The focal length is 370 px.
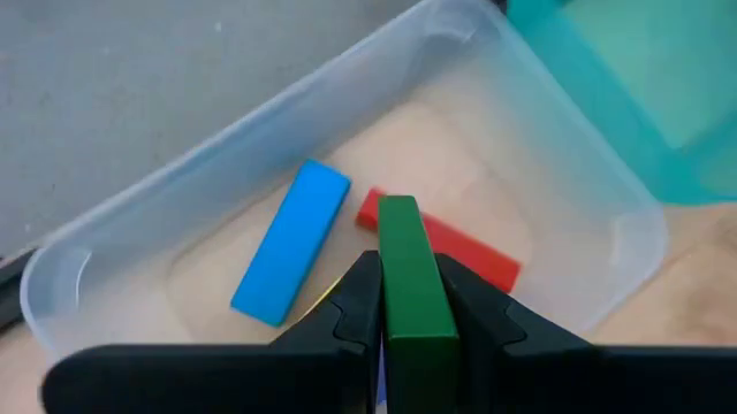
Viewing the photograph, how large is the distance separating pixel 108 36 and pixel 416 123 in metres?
0.167

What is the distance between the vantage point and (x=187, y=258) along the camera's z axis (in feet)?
0.580

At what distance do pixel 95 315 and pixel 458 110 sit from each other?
192mm

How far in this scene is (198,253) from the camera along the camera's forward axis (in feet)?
0.582

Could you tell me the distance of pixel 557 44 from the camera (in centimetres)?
15.1

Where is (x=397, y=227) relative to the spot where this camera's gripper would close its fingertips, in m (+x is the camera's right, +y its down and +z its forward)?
(-0.002, -0.014, 0.000)

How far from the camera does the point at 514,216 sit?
0.194 metres

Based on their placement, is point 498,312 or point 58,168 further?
point 58,168

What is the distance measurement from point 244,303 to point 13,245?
115 mm

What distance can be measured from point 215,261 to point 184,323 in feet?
0.103

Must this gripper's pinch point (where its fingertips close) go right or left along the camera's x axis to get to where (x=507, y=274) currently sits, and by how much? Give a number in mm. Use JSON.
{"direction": "right", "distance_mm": 47}

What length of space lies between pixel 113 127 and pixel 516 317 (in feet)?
0.672

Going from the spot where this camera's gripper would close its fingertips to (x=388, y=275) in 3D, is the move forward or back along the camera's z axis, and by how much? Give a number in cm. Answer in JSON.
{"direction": "back", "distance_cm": 2.2}

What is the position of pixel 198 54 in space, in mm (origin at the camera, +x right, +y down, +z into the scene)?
(-91, -82, 194)

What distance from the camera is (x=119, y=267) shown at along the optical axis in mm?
151

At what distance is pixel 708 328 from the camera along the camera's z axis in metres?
0.194

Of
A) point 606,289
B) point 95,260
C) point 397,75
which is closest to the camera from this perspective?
point 95,260

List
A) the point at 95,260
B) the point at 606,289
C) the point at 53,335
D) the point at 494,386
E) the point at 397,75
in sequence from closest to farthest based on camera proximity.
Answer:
the point at 494,386
the point at 53,335
the point at 95,260
the point at 397,75
the point at 606,289

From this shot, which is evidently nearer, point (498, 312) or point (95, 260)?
point (498, 312)

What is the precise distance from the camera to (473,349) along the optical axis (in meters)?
0.069

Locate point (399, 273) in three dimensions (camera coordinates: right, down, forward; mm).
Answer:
(6, 15, 88)

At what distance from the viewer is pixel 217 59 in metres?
0.195

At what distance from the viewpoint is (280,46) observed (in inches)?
7.82

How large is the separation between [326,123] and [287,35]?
2.77 inches

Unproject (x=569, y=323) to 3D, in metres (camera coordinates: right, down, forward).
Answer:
(0.100, 0.057, 0.188)

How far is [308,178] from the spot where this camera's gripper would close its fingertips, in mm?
80

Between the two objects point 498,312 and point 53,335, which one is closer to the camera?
point 498,312
